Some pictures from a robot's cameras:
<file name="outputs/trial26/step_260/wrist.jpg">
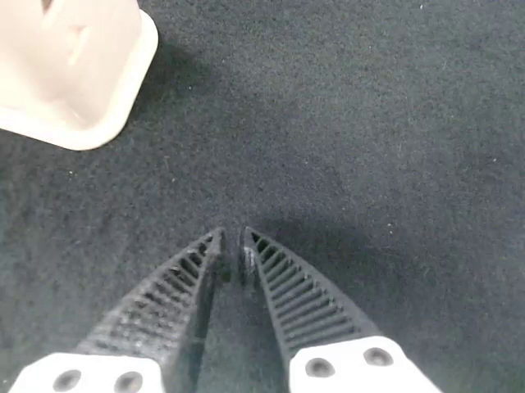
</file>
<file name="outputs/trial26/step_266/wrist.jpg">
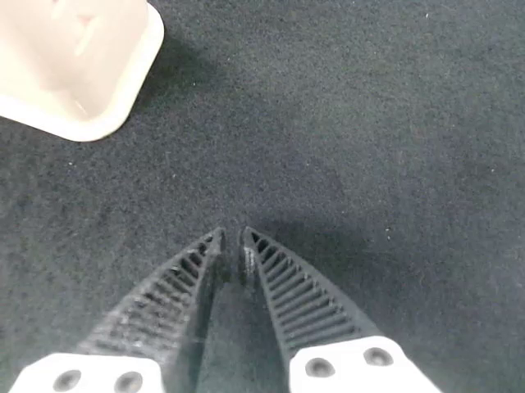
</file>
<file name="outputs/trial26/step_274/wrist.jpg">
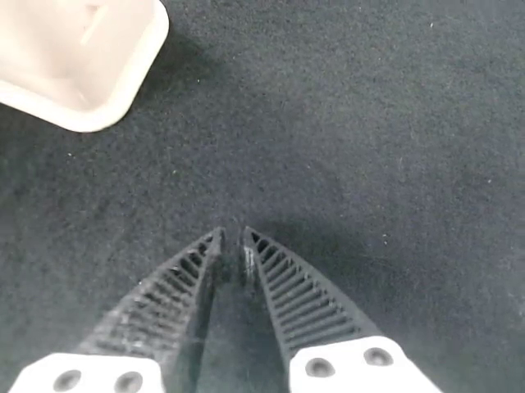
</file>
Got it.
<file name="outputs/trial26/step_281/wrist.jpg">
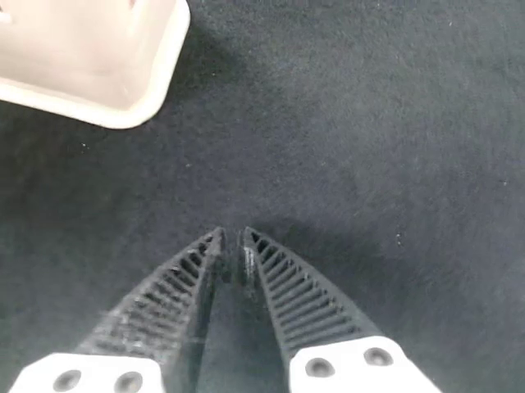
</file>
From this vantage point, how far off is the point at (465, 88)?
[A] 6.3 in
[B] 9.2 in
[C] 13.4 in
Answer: [A] 6.3 in
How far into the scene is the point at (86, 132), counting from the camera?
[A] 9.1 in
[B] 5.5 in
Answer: [B] 5.5 in
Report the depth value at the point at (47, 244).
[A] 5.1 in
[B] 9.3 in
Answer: [A] 5.1 in
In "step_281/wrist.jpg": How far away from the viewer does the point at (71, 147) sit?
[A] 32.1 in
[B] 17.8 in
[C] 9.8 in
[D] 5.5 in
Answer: [D] 5.5 in
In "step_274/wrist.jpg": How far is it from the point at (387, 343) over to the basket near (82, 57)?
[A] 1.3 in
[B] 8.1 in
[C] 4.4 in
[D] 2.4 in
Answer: [C] 4.4 in
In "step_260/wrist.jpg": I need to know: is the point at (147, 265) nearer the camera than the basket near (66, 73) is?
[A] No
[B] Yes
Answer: [A] No
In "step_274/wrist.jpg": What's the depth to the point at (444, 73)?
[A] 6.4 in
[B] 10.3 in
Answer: [A] 6.4 in
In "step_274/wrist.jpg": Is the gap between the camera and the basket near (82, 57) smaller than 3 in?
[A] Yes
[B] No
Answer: [B] No
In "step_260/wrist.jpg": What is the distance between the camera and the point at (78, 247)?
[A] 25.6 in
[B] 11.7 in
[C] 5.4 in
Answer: [C] 5.4 in
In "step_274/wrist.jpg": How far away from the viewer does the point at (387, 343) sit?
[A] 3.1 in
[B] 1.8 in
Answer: [A] 3.1 in
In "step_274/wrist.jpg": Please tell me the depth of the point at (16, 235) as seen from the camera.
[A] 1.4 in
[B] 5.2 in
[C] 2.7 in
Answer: [B] 5.2 in
